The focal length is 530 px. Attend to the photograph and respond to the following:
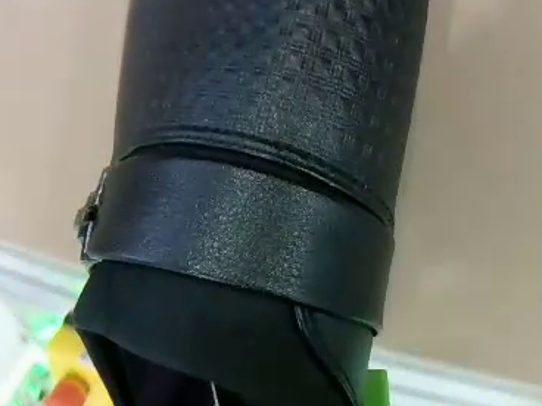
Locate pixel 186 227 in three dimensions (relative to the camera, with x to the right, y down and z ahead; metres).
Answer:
(-0.016, 0.004, 0.098)

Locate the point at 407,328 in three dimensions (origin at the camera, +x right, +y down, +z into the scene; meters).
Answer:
(0.065, 0.061, 0.249)

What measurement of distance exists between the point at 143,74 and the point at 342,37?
1.74 inches

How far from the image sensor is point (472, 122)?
0.639 feet

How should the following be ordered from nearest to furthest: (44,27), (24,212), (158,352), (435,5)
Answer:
(158,352) → (435,5) → (44,27) → (24,212)

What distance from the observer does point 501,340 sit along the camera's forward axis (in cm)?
23.6

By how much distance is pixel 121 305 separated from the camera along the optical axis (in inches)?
3.93

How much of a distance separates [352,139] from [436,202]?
121mm

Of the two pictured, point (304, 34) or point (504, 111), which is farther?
point (504, 111)

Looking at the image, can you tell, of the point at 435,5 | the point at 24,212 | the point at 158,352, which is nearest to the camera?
the point at 158,352

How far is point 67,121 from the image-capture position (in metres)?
0.253

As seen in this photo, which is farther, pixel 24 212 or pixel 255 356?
pixel 24 212

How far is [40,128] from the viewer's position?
25.9cm

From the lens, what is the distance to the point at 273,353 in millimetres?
99

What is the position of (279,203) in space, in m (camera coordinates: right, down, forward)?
(0.001, 0.000, 0.100)

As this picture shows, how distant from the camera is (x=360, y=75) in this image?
10.7cm

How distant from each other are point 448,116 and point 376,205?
104mm

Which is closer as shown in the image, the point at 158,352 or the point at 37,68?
the point at 158,352

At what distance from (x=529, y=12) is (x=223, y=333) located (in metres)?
0.154

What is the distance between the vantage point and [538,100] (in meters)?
0.182

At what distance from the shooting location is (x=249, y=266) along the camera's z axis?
0.097 m

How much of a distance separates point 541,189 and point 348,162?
0.426 ft

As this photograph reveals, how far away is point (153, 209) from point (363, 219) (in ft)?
0.136
